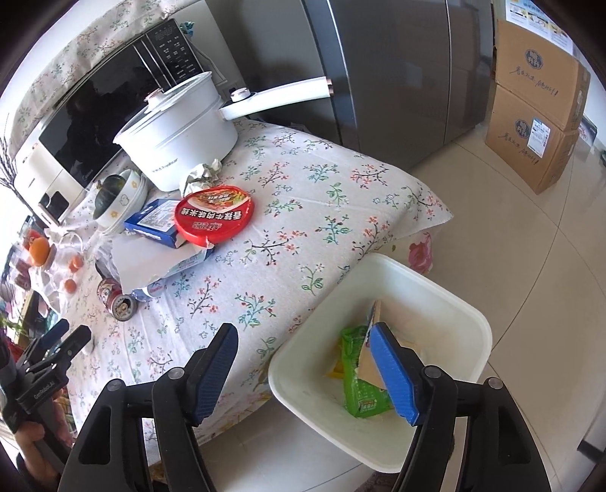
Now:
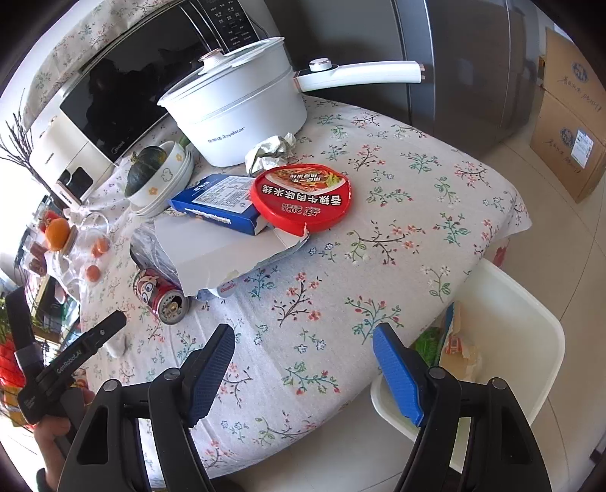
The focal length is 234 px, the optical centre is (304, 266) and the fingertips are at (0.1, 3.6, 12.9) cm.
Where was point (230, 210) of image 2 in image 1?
[159, 230]
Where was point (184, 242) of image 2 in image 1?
[128, 255]
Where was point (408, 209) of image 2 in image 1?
[296, 217]
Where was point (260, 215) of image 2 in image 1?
[178, 233]
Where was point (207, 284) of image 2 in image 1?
[138, 285]
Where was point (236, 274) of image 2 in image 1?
[157, 278]
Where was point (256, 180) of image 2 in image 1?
[178, 204]
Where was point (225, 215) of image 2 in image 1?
[157, 234]
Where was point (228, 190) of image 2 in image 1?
[162, 213]
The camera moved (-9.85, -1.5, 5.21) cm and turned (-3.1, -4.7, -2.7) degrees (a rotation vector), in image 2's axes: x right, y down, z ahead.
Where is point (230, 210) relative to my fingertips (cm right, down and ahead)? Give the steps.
In image 1: (159, 230)
Lens distortion: too large to triangulate
Depth ≈ 24.7 cm
Right of the camera ≈ -8.3 cm
Down from the camera ≈ -6.3 cm
From the fingertips = (right, down, depth) - fingertips = (-8.3, -6.3, 24.7) - (0.1, 3.6, 12.9) = (-8.4, -9.9, 11.8) cm
If I closed now, would that point be between the fingertips? no
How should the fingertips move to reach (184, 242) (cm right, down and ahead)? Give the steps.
In image 1: (128, 255)
Lens distortion: too large to triangulate
Depth ≈ 24.1 cm
Right of the camera ≈ -13.7 cm
Down from the camera ≈ -2.8 cm
From the fingertips = (right, down, depth) - fingertips = (-13.7, -2.8, 24.1) - (0.1, 3.6, 12.9) = (-13.8, -6.4, 11.2) cm
If I closed now, would that point be between the fingertips? no
